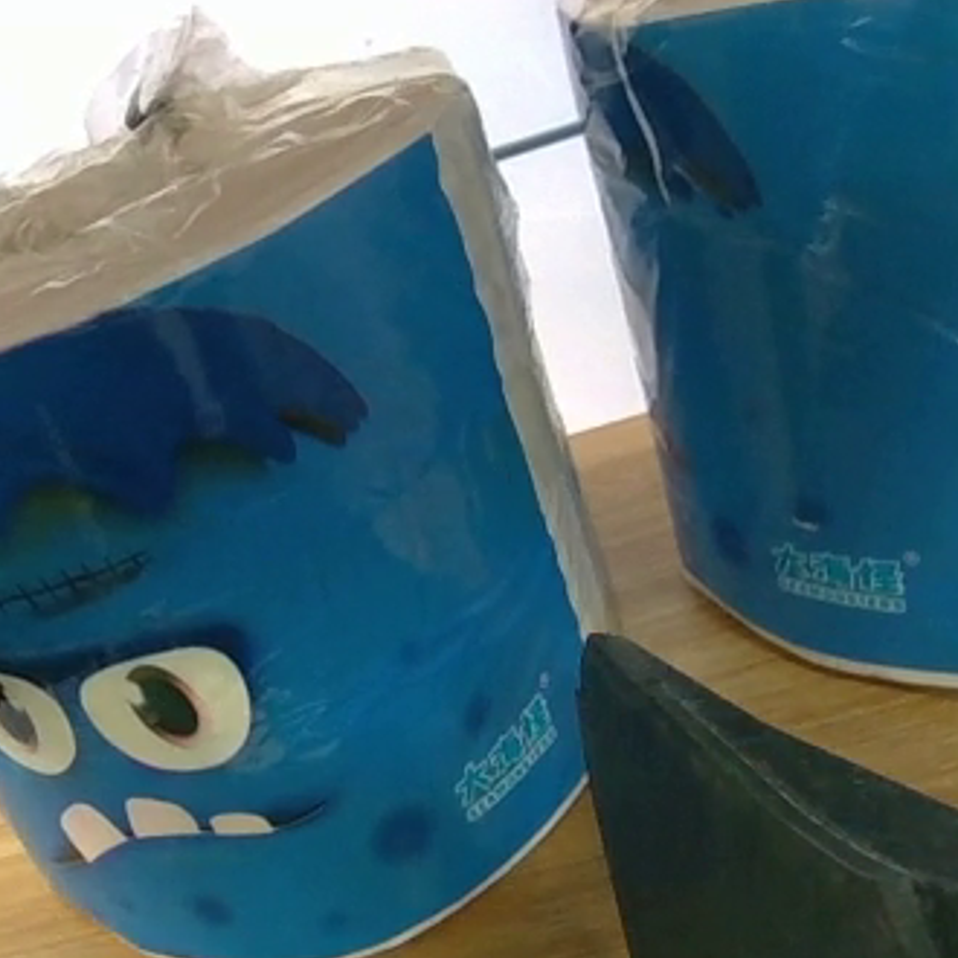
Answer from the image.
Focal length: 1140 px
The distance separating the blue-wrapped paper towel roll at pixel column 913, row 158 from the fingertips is 0.099 metres.
